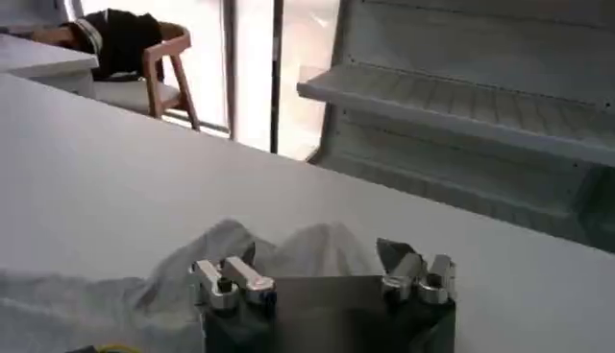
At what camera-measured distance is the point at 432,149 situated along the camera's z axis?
118.7cm

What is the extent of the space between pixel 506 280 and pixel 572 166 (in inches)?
41.54

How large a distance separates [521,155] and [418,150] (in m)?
0.337

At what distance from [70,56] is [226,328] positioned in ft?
2.896

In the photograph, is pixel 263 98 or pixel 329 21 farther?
pixel 263 98

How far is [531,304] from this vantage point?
0.744 feet

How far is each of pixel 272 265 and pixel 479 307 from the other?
0.149m

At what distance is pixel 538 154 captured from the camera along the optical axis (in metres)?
1.050

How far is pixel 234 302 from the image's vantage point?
13.4 cm

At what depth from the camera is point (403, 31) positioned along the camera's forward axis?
1.082m

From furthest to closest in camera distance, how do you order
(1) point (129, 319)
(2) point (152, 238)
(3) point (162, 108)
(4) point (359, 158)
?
(3) point (162, 108) → (4) point (359, 158) → (2) point (152, 238) → (1) point (129, 319)

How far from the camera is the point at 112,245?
0.789ft

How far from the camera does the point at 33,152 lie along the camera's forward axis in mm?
350

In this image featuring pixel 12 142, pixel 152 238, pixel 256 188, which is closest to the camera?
pixel 152 238

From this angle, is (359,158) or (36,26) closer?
(359,158)

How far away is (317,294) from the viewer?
148 mm

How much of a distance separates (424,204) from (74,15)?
8.773ft

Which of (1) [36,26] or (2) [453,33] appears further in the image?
(1) [36,26]

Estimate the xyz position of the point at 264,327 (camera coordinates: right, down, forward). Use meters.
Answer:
(-0.018, 0.057, 0.125)

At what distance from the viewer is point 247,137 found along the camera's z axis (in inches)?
74.36

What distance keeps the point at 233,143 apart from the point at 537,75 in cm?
102.8

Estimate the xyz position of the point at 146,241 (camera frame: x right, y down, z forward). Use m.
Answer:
(-0.129, 0.046, 0.248)

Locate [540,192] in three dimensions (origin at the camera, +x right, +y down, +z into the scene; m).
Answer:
(0.799, 0.034, 1.099)
